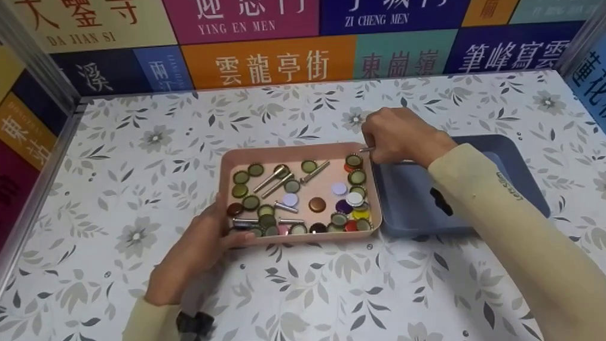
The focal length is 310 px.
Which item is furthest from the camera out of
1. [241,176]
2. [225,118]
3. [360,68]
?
[360,68]

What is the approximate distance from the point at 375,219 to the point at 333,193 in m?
0.087

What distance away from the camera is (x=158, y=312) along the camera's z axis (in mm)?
356

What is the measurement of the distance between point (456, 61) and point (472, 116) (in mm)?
180

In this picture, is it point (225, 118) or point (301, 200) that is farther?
point (225, 118)

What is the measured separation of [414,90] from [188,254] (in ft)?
1.955

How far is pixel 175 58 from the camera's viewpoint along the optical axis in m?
0.733

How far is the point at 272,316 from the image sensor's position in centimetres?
44.7

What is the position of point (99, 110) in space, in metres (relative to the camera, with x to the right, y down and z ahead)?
(-0.460, -0.135, 0.725)

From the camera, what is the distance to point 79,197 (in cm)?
58.3

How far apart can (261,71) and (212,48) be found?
0.382 ft

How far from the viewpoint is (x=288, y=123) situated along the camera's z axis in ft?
2.225

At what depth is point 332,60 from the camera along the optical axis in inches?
29.94

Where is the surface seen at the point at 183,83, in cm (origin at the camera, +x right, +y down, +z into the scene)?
(-28.9, -20.8, 78.0)

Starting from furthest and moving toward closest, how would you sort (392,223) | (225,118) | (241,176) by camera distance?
1. (225,118)
2. (241,176)
3. (392,223)

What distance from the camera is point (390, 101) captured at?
2.330ft

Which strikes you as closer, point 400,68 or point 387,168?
point 387,168

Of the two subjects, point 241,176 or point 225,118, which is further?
point 225,118

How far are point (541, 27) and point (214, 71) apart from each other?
0.748 meters

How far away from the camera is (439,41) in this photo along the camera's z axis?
2.416 feet

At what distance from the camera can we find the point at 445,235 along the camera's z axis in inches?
20.33

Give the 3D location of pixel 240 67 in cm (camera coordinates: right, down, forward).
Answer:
(-14.4, -23.8, 75.4)

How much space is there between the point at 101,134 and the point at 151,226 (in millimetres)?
275
